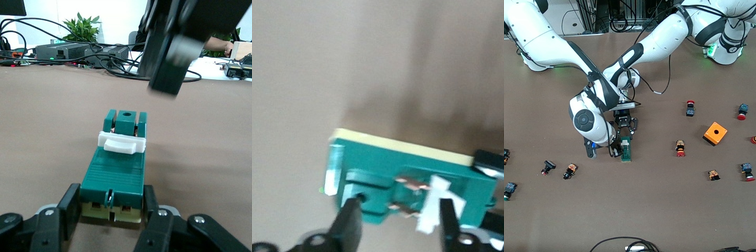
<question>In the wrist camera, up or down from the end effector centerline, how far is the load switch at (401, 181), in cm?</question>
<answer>up 0.7</answer>
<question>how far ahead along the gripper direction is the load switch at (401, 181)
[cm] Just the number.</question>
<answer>3.7</answer>
